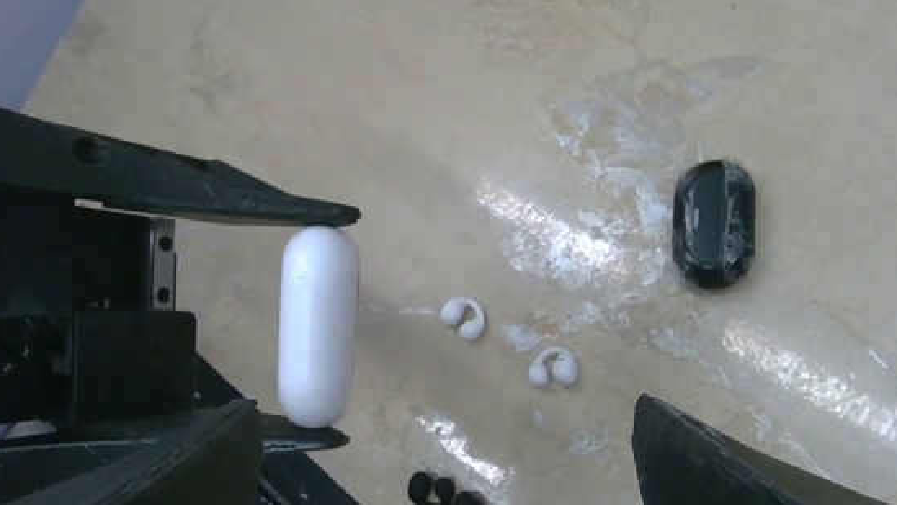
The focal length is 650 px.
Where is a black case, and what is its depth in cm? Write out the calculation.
Pixel: (716, 223)
Endpoints: (714, 160), (714, 288)
Span in the image = 288 - 160 = 128 px
Real span ≈ 6.5 cm
Depth = focal length * real span / span in the image = 650 * 6.5 / 128 = 33.0 cm
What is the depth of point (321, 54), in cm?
46.7
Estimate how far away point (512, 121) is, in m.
0.397
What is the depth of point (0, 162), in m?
0.173
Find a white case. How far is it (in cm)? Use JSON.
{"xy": [317, 324], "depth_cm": 19.8}
